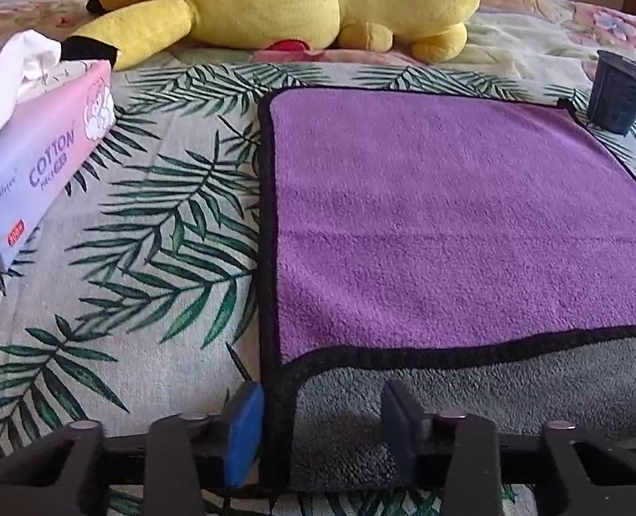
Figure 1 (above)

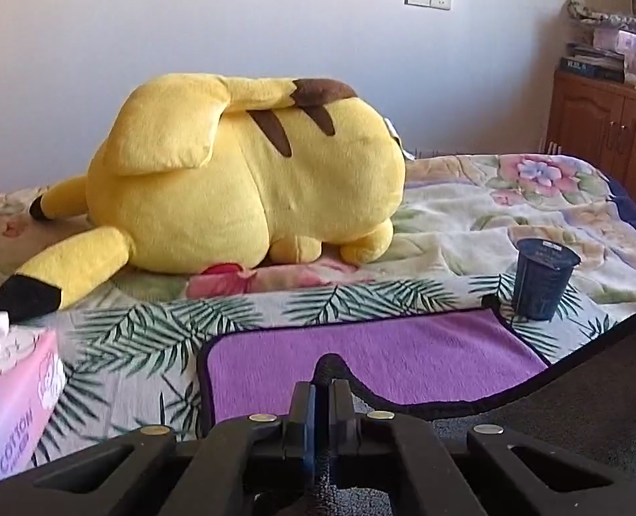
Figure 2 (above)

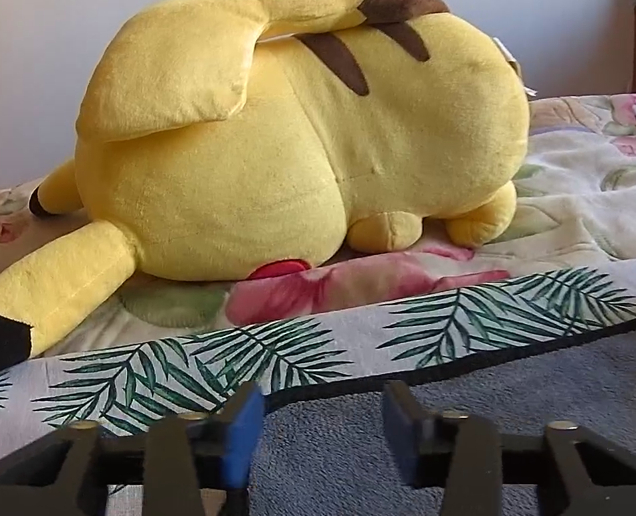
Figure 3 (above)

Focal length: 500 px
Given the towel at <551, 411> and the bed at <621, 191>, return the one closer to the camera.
towel
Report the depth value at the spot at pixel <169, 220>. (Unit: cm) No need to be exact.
33
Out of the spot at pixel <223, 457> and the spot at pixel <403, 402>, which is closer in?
spot at pixel <223, 457>
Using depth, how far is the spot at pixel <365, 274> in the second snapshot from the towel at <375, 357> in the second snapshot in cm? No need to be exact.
20
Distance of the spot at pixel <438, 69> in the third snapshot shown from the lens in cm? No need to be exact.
36
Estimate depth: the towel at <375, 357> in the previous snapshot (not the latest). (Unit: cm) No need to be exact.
39
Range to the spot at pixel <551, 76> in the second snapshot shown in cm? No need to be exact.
167
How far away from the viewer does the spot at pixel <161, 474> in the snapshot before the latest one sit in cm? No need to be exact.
8
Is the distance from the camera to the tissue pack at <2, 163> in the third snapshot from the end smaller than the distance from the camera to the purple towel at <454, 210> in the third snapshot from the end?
Yes.
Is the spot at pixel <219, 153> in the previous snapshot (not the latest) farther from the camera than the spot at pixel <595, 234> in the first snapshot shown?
Yes.
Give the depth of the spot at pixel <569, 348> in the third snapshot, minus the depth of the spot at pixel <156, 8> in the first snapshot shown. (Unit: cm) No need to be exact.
-18
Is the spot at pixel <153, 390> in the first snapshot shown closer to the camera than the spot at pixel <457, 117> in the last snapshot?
Yes.
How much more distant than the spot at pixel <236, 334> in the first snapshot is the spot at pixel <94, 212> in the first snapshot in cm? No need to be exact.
5
